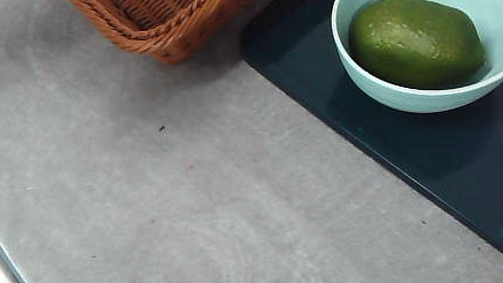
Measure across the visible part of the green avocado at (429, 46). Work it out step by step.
Real size ≈ 8.3 cm
Edges: (351, 29), (484, 58)
Size in the image = √((484 - 351)² + (58 - 29)²) = 136 px
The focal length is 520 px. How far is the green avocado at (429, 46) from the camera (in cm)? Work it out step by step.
Depth = focal length × real size / size in the image = 520 × 8.3 / 136 = 31.7 cm
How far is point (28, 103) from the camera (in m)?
0.45
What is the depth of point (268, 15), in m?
0.41
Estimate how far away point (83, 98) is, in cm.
43.2
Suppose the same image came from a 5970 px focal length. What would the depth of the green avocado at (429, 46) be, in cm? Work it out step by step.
Depth = focal length × real size / size in the image = 5970 × 8.3 / 136 = 364.3 cm
